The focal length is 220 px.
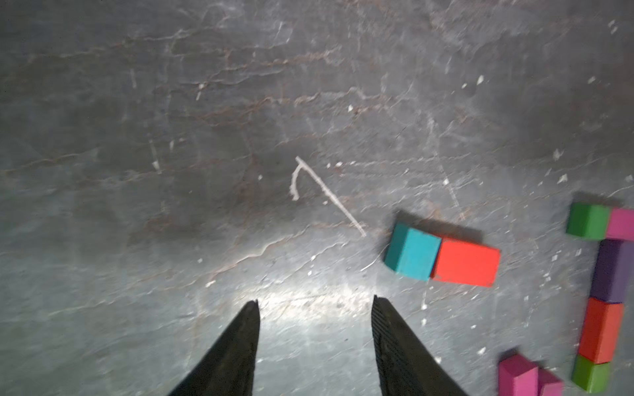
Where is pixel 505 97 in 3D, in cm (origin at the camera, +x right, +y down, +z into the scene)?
(15.3, -6.9, 17.9)

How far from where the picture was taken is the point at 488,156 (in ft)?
0.59

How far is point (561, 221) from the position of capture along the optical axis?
0.21m

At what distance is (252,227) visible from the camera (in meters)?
0.13

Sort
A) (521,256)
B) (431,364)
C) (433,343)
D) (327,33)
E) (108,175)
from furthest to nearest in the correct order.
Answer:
(521,256) → (433,343) → (327,33) → (108,175) → (431,364)

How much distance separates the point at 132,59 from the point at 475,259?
0.798 ft

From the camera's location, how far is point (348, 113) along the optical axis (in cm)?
14.3

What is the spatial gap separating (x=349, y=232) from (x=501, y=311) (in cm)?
17.3

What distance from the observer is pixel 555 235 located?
0.701ft

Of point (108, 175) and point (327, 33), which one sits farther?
point (327, 33)

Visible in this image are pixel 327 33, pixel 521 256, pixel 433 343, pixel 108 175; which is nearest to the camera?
pixel 108 175

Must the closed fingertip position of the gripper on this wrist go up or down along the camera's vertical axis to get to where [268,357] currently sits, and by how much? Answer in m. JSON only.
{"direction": "down", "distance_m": 0.052}

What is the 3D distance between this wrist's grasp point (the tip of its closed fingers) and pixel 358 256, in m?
0.07

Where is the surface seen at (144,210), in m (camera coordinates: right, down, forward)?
(-0.091, 0.010, 0.118)

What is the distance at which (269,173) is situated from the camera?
0.13 m

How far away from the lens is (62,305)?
11.2cm

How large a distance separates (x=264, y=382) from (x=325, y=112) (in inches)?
6.65

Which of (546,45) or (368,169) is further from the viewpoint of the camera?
(546,45)

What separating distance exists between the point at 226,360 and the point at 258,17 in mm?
148

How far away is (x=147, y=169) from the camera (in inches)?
4.57

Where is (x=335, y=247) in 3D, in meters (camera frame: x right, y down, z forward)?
(0.014, 0.037, 0.150)

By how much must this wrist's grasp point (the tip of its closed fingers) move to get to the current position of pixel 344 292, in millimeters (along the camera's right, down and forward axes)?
(20, 17, 60)

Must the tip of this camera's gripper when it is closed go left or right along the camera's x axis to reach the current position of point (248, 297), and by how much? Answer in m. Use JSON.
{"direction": "left", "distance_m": 0.042}

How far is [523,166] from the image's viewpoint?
0.19 meters

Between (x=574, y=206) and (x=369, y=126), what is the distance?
0.23 meters

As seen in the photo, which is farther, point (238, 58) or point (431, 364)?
point (238, 58)

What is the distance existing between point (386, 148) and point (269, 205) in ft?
0.28
